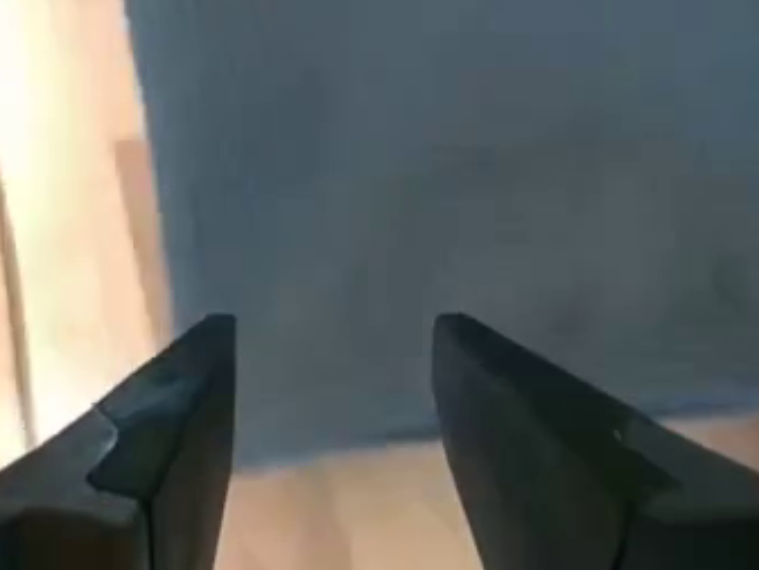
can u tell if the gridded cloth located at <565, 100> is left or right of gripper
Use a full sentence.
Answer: For alignment with the gridded cloth located at <565, 100>, the direction of travel is right.
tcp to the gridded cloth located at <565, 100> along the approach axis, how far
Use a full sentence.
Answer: The gripper's remaining advance to be level with the gridded cloth located at <565, 100> is 69mm.
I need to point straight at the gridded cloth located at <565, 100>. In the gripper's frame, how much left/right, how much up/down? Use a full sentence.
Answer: Aligning the claw with the gridded cloth located at <565, 100> in the gripper's frame takes 54mm right and 24mm up.
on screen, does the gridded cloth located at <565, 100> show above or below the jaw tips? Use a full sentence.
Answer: The gridded cloth located at <565, 100> appears above the jaw tips in the photo.
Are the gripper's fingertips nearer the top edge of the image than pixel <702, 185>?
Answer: No.
